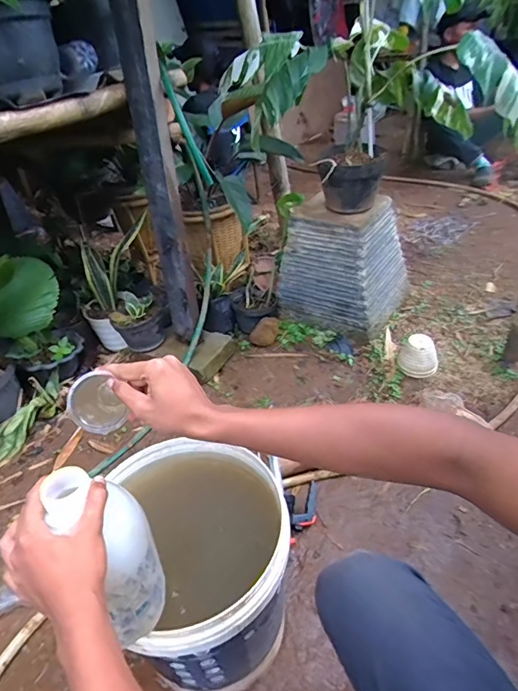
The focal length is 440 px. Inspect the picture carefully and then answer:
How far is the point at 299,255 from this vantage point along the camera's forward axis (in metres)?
1.586

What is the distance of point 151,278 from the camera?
6.957ft

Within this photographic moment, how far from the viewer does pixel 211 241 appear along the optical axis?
158.3 centimetres

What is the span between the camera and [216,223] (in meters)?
1.641

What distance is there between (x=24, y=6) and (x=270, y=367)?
1.143 metres

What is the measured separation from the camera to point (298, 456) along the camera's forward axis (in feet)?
1.476

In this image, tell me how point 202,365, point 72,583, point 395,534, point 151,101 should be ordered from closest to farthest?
1. point 72,583
2. point 395,534
3. point 151,101
4. point 202,365

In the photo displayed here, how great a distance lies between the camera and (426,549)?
0.981 meters

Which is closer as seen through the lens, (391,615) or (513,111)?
(391,615)

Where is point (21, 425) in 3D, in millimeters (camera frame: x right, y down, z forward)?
(-713, 240, 1324)

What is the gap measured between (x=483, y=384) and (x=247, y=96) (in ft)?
3.892

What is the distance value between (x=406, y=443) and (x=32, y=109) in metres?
1.098

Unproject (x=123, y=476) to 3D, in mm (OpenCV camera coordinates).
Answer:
(-233, 225, 759)

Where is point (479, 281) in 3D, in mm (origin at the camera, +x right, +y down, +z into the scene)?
(962, -280, 1922)

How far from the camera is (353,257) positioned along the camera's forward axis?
4.805ft

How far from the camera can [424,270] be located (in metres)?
1.999

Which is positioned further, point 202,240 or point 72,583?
point 202,240

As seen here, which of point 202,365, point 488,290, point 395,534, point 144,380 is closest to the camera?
point 144,380

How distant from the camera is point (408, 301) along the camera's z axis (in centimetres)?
178.5

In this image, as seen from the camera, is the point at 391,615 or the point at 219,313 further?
the point at 219,313

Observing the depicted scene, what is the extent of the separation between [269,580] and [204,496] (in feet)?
0.654

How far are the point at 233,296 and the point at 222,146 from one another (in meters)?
1.376

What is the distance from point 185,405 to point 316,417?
0.140 meters
